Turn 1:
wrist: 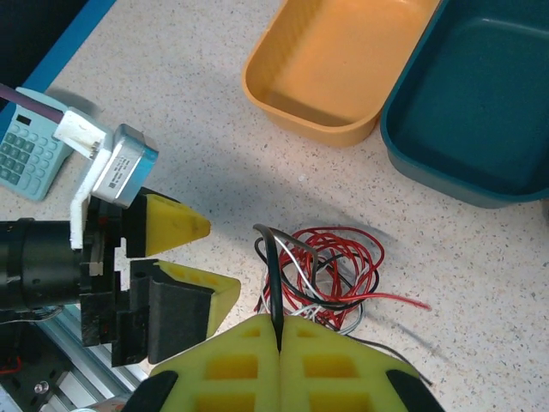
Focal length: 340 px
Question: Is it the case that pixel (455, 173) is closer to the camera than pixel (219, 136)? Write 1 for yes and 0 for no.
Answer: 1

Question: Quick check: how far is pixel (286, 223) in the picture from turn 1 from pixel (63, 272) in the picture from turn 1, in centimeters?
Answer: 23.1 centimetres

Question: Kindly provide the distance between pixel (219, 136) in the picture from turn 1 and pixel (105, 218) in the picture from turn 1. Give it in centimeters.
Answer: 24.3 centimetres

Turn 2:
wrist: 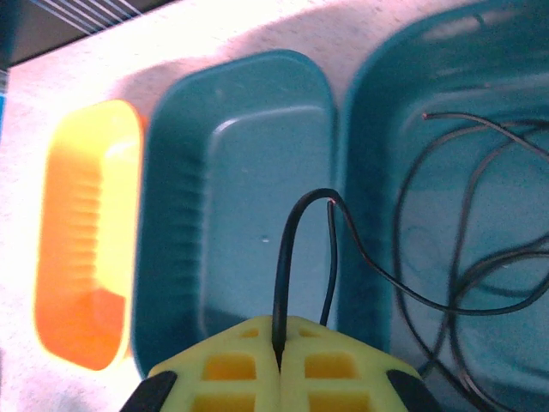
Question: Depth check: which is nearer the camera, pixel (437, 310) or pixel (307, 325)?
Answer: pixel (307, 325)

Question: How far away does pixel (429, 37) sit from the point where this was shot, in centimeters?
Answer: 17.4 centimetres

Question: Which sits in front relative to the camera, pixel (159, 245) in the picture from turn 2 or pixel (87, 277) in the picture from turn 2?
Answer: pixel (159, 245) in the picture from turn 2

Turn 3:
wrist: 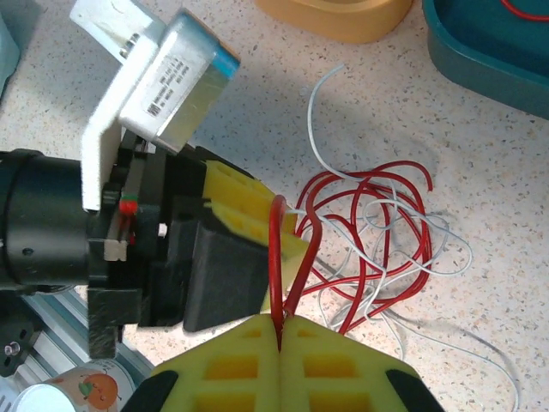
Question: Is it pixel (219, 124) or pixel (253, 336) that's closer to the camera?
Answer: pixel (253, 336)

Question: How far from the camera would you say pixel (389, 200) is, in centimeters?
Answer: 25.7 centimetres

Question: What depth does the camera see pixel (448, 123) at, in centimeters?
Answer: 25.2 centimetres

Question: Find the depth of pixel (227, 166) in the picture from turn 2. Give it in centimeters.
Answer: 30.6 centimetres

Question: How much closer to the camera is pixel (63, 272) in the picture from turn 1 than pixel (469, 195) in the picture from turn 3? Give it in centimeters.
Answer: 4.2 centimetres

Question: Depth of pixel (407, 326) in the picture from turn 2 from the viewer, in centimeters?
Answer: 21.5 centimetres

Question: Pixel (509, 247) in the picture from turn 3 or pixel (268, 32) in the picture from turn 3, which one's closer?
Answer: pixel (509, 247) in the picture from turn 3

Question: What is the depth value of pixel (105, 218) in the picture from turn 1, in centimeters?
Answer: 22.1 centimetres

